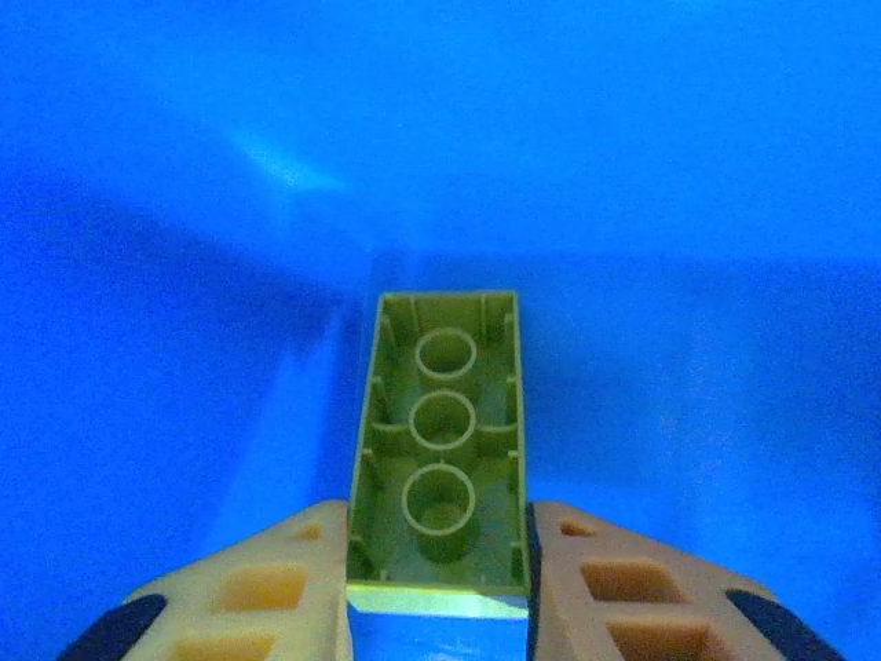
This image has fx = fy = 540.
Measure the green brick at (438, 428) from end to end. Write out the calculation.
Physical size: about 6.1 cm
Edge pixels: (438, 294), (438, 614)
Apparent size = 614 - 294 = 320 px
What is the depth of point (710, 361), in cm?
12.4
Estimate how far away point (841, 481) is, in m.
0.115
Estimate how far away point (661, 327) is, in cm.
12.7
